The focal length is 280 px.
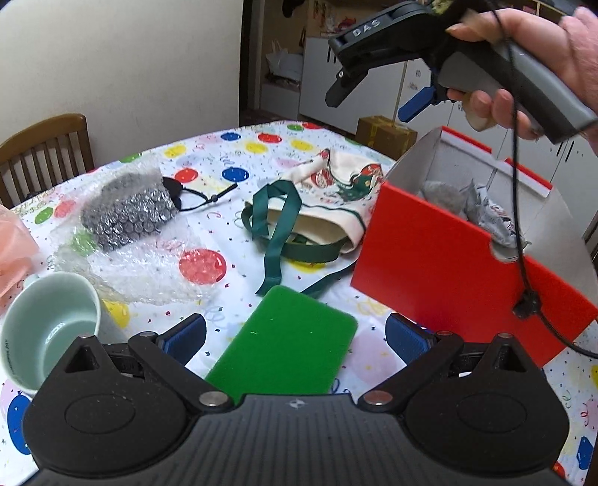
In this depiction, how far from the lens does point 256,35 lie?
2223mm

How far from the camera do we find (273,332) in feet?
0.563

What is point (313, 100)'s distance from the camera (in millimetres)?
2234

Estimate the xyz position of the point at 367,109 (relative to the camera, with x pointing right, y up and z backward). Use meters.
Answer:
(0.540, 1.058, -1.903)

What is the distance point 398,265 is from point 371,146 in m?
1.742

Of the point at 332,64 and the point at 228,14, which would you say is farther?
the point at 332,64

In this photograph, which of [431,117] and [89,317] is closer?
[89,317]

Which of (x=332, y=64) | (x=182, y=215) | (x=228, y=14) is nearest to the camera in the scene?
(x=182, y=215)

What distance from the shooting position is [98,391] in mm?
49

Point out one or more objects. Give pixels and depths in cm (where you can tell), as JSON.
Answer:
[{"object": "spotty party tablecloth", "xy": [239, 157], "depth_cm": 41.1}, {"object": "pale green mug", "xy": [49, 329]}]

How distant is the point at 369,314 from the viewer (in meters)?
0.224

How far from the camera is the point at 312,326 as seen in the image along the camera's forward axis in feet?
0.582

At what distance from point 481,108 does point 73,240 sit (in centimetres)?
42.1

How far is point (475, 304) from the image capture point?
0.573 ft

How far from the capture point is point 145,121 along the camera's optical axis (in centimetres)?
90.1

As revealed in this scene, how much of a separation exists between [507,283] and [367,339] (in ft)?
0.378

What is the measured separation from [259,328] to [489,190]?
38.1cm

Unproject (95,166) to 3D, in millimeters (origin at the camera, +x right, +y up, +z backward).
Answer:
(-773, 318, -841)
